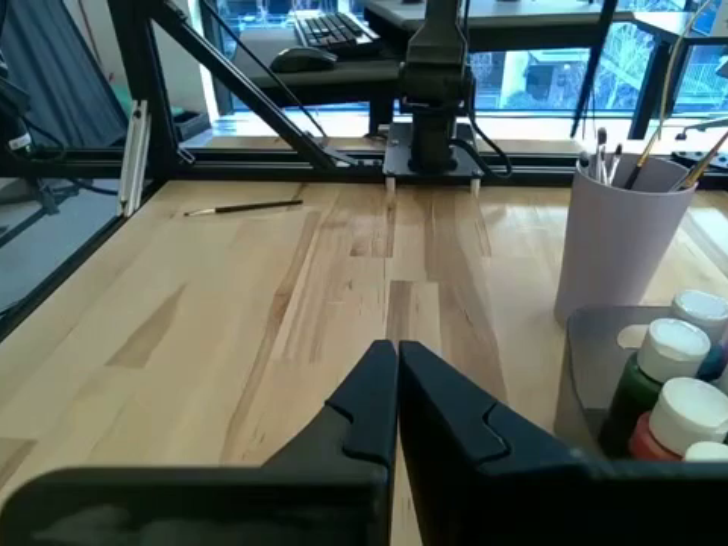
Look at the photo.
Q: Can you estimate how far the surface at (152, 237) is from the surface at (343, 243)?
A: The real-world distance between the surface at (343, 243) and the surface at (152, 237) is approximately 21.3 cm.
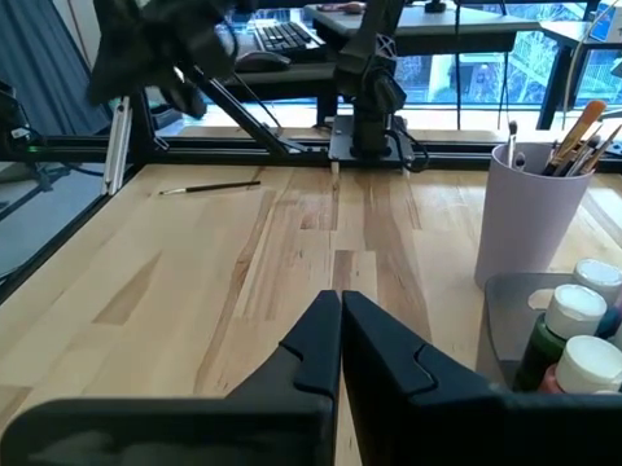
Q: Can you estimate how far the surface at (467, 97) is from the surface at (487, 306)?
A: The real-world distance between the surface at (487, 306) and the surface at (467, 97) is approximately 338.9 cm.
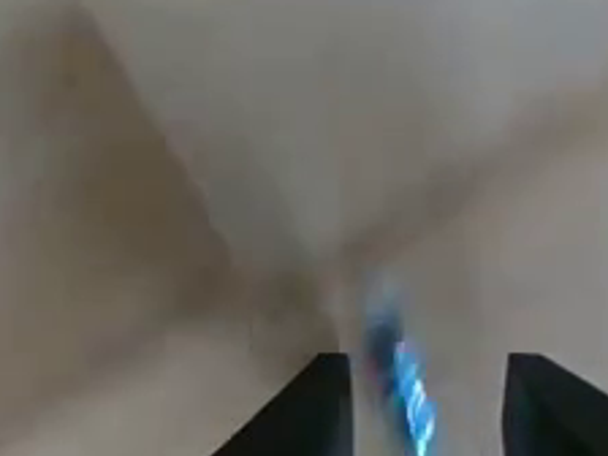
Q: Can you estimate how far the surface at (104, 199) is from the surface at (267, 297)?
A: The real-world distance between the surface at (267, 297) and the surface at (104, 199) is approximately 2.3 cm.
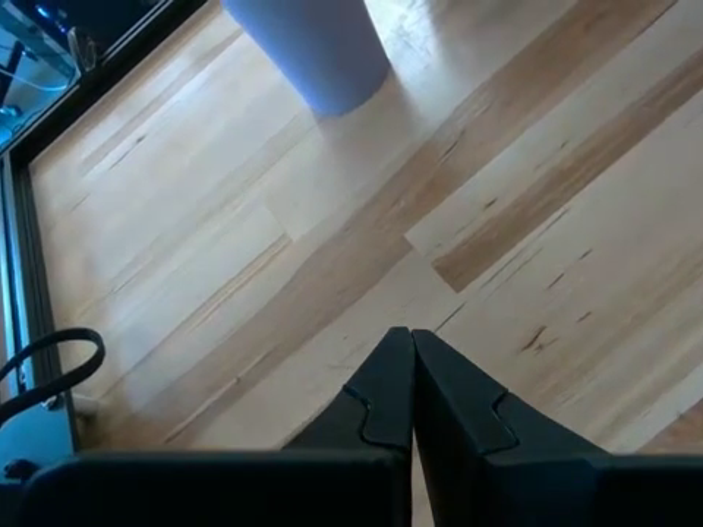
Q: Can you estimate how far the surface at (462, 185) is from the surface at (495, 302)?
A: The real-world distance between the surface at (495, 302) and the surface at (462, 185) is approximately 6.5 cm.
